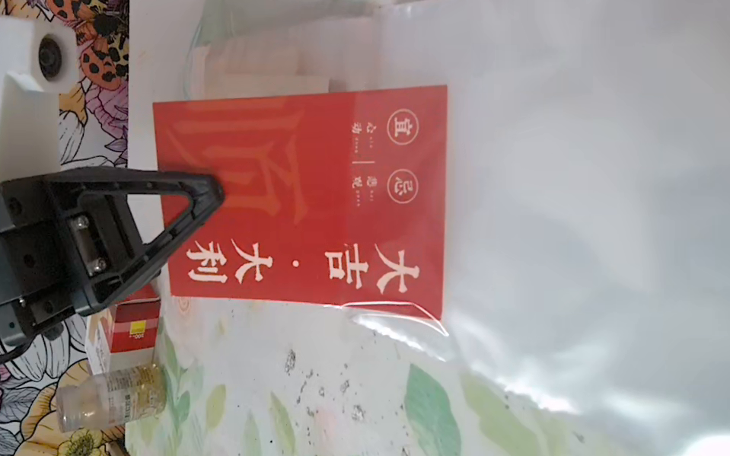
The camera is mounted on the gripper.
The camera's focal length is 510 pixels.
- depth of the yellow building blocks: No yellow building blocks in view
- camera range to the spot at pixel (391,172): 9in
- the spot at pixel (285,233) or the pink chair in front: Not found
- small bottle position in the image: (111,397)
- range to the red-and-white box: 20in
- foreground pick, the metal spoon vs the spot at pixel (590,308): No metal spoon in view
